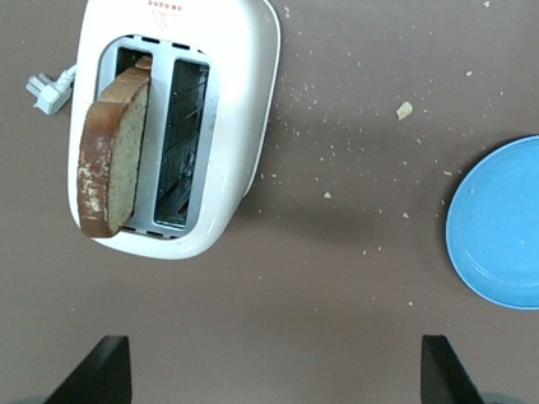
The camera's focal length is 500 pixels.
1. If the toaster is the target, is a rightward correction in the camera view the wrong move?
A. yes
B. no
A.
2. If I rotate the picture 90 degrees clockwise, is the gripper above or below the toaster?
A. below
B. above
A.
